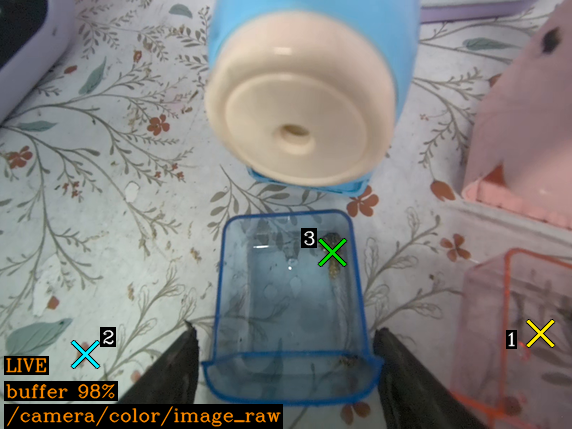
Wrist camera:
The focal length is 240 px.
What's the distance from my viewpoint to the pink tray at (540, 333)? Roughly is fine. ~10 cm
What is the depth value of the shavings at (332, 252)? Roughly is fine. ~11 cm
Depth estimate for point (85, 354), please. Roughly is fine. ~11 cm
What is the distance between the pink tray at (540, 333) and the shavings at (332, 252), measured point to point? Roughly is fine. ~9 cm
